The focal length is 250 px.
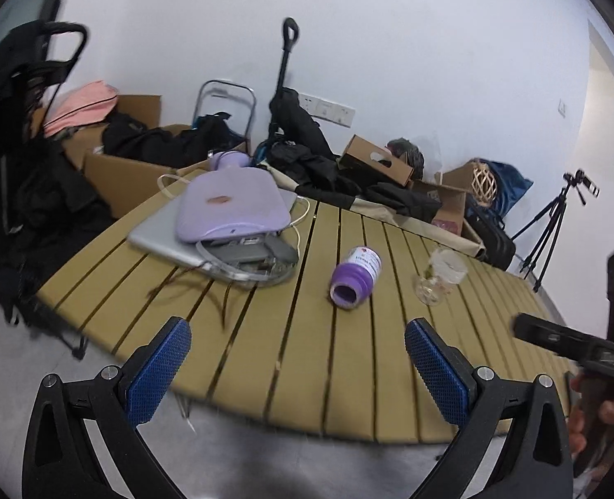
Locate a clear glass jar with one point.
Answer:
(439,275)

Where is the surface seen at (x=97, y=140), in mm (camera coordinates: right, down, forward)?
(-833, -438, 683)

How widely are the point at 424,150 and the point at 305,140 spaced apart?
0.598 m

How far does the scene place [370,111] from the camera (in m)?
0.987

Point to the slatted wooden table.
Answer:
(258, 354)

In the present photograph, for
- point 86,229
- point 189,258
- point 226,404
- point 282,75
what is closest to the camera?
point 226,404

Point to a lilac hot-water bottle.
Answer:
(233,206)

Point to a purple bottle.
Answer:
(355, 278)

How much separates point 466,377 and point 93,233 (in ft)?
2.595

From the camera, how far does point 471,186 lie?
92.6cm

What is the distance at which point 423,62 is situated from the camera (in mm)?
828

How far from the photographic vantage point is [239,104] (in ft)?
3.219

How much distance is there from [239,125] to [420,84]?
2.819 ft

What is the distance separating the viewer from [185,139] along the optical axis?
30.54 inches

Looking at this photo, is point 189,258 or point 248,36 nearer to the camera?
point 189,258

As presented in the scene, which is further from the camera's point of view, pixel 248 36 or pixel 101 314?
pixel 248 36

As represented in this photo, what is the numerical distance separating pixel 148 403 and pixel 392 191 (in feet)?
2.235

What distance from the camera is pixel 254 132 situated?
1053 millimetres

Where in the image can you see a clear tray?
(254, 263)

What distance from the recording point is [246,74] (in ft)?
2.978

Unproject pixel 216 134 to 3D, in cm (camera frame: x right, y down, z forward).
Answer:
(-32.1, -41.7, 80.9)

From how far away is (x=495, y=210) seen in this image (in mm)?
910

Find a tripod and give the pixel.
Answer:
(554, 222)
